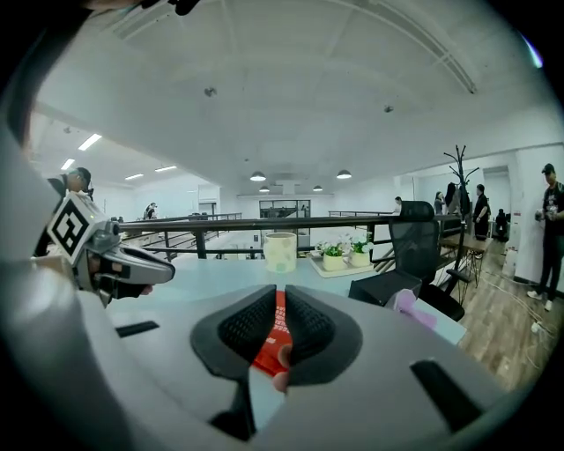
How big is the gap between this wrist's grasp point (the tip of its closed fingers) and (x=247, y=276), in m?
0.578

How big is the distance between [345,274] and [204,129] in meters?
3.872

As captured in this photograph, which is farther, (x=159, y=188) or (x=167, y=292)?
(x=159, y=188)

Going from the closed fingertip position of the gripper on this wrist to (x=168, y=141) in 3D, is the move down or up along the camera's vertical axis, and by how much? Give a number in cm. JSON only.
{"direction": "up", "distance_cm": 165.0}

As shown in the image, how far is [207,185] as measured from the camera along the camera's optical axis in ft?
16.643

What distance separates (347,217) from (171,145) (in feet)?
11.052

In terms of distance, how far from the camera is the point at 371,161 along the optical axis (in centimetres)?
389.1

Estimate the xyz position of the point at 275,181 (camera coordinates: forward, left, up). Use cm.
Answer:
(603.9, 25.1, 187.5)

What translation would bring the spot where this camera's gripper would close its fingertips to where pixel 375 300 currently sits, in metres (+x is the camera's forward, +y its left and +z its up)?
(0.180, -0.269, -0.168)

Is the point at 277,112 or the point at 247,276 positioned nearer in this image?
the point at 247,276

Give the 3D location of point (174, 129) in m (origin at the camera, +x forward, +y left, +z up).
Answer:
(1.889, 2.120, 1.814)

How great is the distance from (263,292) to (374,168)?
208.77 inches

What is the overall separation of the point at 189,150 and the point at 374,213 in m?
6.100

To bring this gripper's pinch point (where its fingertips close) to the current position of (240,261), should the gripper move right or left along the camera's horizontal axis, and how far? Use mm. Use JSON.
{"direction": "left", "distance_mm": 256}

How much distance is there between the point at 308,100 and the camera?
226.6 cm

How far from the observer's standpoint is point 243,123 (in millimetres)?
2791

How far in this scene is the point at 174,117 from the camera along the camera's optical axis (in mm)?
1702

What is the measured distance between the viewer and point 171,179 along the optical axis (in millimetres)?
4481

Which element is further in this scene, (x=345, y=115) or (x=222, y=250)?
(x=345, y=115)

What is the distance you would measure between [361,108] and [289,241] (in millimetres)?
3724

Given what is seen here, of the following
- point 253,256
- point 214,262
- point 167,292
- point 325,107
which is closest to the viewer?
point 167,292

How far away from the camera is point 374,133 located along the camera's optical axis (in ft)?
10.083

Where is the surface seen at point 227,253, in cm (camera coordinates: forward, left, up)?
(94.3, 39.8, -24.3)

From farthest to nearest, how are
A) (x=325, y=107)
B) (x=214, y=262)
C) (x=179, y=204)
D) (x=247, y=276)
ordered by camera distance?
(x=179, y=204) > (x=325, y=107) > (x=214, y=262) > (x=247, y=276)

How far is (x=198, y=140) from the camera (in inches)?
106.17

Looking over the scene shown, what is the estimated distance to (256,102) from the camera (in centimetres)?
221.7

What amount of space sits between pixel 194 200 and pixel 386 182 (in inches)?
290.07
